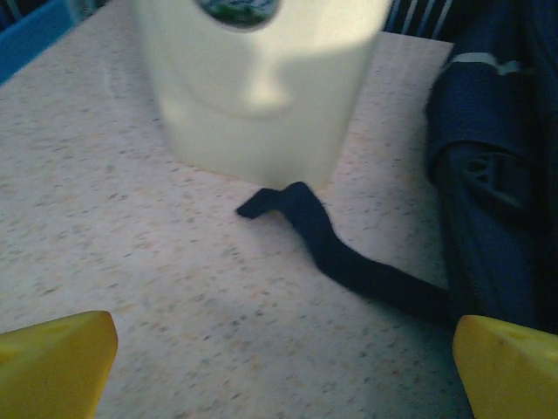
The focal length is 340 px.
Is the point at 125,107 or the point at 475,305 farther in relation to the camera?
the point at 125,107

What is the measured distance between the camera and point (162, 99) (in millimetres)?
192

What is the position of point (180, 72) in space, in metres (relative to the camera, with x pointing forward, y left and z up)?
(0.170, 0.050, 0.069)

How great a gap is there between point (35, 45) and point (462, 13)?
1.601 ft

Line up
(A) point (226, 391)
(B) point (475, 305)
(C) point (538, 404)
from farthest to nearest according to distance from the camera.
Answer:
(A) point (226, 391), (B) point (475, 305), (C) point (538, 404)

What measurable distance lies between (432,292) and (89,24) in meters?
0.396

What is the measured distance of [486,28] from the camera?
237 mm

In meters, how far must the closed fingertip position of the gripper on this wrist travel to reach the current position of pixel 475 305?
0.079

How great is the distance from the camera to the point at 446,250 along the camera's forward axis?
5.98 inches

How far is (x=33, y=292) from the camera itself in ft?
0.543

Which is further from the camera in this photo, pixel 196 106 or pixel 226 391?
pixel 196 106

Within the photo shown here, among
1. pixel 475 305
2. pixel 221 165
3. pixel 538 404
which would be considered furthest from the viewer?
pixel 221 165

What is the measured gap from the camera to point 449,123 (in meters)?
0.183

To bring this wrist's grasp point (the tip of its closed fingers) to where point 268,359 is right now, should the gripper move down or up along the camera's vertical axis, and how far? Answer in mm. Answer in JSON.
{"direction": "down", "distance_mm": 35}

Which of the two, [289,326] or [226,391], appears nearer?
[226,391]

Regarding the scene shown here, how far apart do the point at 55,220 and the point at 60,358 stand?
147 mm

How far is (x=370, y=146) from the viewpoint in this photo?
0.257 meters

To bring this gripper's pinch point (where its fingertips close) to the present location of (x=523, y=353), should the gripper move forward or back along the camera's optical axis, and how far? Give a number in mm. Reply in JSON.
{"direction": "back", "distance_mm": 24}

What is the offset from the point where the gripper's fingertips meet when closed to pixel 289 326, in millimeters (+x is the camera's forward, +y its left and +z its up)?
(72, -4, -23)

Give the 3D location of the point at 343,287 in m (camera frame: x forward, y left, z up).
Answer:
(0.181, -0.035, -0.042)

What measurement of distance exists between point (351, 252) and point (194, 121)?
11.7 cm

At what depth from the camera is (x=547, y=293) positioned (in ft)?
0.393

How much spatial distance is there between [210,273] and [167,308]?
0.089ft

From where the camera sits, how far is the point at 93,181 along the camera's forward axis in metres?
0.213

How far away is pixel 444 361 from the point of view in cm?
16.0

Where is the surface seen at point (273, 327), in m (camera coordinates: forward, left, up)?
(0.165, 0.003, -0.058)

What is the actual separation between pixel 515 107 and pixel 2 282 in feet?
0.933
